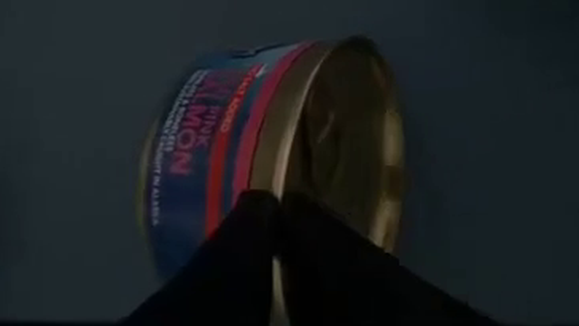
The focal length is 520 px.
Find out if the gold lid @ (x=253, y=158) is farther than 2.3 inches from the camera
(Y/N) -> Y
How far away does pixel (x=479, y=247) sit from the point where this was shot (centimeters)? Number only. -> 17.1
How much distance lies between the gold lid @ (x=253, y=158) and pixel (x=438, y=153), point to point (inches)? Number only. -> 3.4
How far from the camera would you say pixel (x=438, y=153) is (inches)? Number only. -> 6.9
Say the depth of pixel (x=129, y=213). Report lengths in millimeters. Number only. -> 211
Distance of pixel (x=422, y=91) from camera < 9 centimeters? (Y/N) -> N
